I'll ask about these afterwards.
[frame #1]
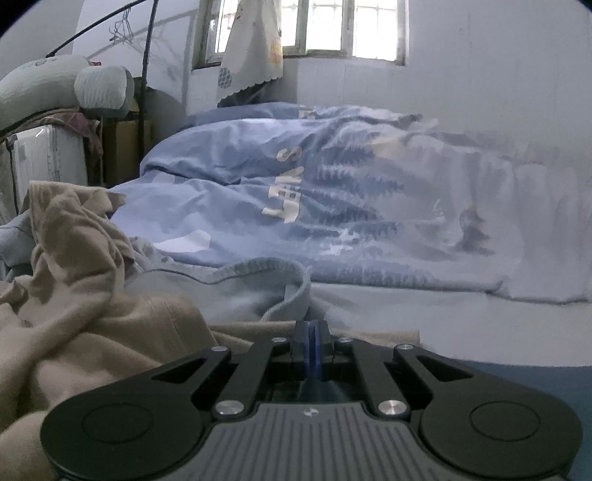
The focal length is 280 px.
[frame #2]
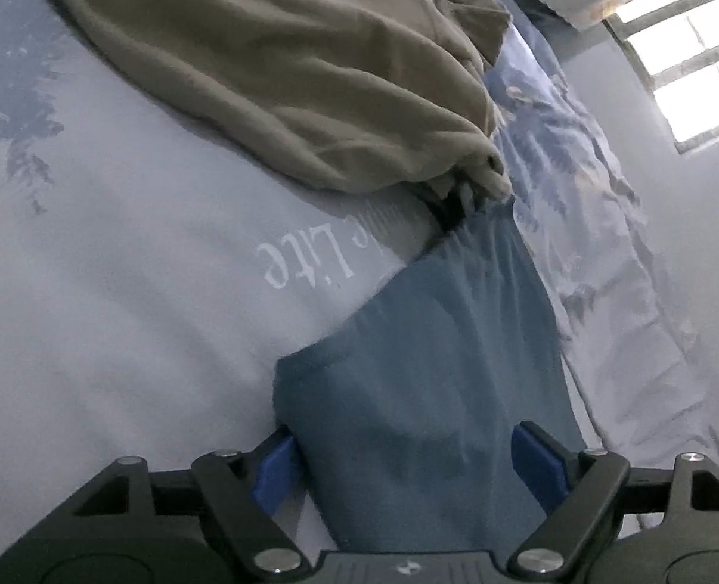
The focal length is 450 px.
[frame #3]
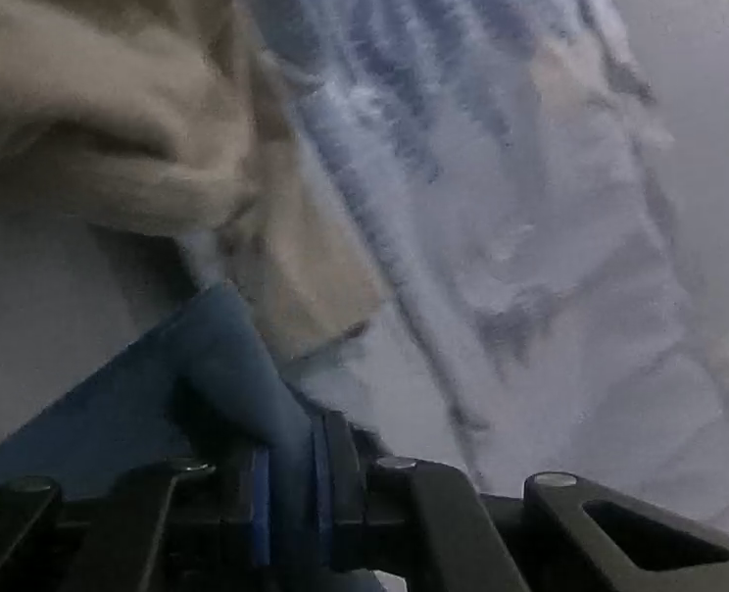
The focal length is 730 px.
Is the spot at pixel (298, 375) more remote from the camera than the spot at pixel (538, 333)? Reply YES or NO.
NO

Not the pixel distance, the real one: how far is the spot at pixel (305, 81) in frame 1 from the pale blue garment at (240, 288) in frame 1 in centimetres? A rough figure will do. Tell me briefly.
Approximately 101 centimetres.

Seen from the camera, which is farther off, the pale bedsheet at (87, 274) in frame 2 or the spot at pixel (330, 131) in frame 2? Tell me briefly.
The spot at pixel (330, 131) in frame 2 is more distant.

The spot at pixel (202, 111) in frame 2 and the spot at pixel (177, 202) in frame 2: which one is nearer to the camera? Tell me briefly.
That's the spot at pixel (177, 202) in frame 2.

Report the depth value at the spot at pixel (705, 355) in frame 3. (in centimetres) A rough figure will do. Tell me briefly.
Close to 97 centimetres.

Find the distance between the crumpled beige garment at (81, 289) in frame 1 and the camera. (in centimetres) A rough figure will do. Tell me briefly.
It's roughly 10 centimetres from the lens.

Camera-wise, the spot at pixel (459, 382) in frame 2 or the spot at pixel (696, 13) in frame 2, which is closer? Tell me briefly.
That's the spot at pixel (459, 382) in frame 2.

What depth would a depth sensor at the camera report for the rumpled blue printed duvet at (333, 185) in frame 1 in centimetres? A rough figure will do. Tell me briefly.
I'd estimate 55 centimetres.

